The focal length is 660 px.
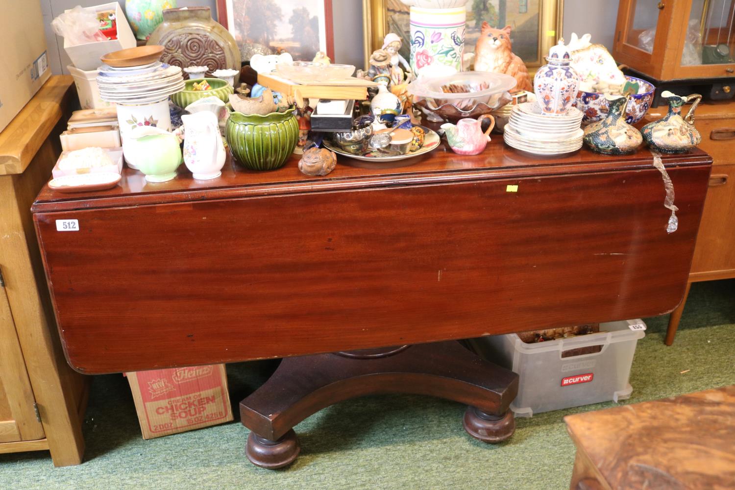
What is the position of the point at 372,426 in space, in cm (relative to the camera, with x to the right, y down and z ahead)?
(1, 53, 192)

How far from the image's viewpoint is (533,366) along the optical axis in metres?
1.89

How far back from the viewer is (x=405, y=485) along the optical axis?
171 cm

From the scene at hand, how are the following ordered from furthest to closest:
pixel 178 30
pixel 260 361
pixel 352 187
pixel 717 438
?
pixel 260 361 > pixel 178 30 > pixel 352 187 > pixel 717 438

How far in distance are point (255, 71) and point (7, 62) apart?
2.00ft

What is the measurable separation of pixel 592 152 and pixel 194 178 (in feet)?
3.04

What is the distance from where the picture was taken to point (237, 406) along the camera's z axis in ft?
6.57

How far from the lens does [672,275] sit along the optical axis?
1.66m

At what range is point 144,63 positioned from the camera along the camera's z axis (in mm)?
1483

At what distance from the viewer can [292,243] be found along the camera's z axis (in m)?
1.46

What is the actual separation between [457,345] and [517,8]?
103 centimetres

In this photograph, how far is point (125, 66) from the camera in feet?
4.82

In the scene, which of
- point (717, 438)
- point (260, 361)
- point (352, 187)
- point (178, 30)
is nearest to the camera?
point (717, 438)

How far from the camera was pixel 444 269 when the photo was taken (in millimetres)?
1547

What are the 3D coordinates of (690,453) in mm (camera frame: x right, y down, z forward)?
(466, 301, 952)

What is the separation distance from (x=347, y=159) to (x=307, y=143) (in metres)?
0.10

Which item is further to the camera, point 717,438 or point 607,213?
point 607,213

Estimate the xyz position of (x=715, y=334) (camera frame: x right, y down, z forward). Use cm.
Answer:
(121, 31, 229)

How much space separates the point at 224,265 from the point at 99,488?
73 centimetres

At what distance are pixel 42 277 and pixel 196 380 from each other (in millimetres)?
502

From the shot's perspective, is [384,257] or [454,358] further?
[454,358]

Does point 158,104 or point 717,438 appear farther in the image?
point 158,104

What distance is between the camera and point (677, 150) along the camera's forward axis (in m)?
1.55
